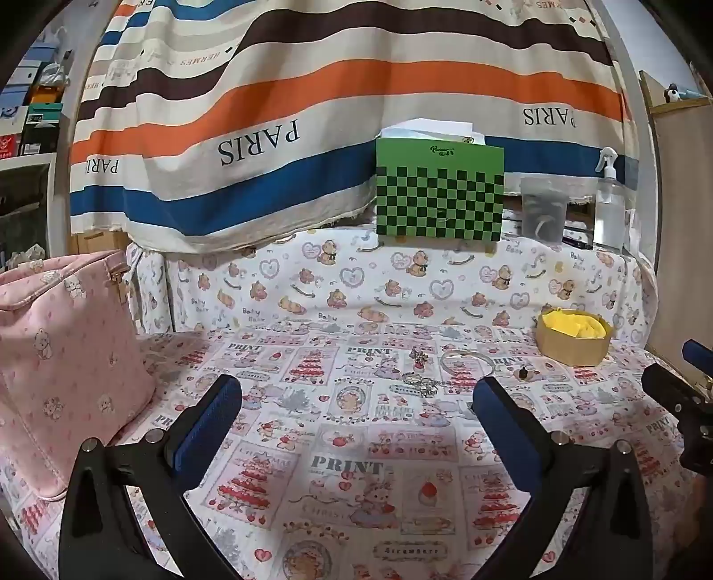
What depth does the camera see the small brooch at (418, 356) at?
[A] 32.4 cm [B] 17.3 cm
[A]
Can you estimate how far the green checkered box at (439, 192) is from the octagonal tan box at (573, 339)?
[A] 26.3 cm [B] 10.7 cm [C] 6.8 cm [D] 16.8 cm
[A]
Looking at this photo, is the point at (172, 289) or the green checkered box at (439, 192) farther from where the picture was taken?
[A] the point at (172, 289) [B] the green checkered box at (439, 192)
[A]
Please estimate how far the small brooch at (418, 356) lies from the point at (448, 258).
[A] 7.5 cm [B] 15.1 cm
[B]
Depth reading at the octagonal tan box at (573, 339)?
[A] 26.7 cm [B] 18.9 cm [C] 9.5 cm [D] 13.4 cm
[A]
Tell me the distance between the point at (200, 466) and the point at (217, 393).
[A] 2.9 cm [B] 18.3 cm [C] 9.9 cm [D] 5.3 cm
[A]
